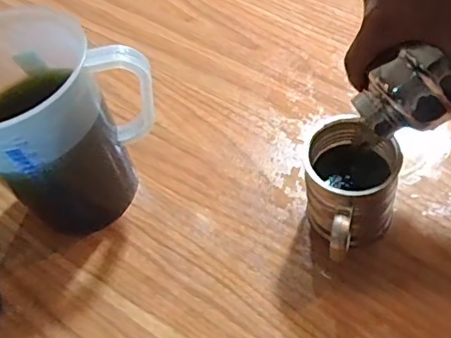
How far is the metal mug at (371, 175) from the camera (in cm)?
41.9
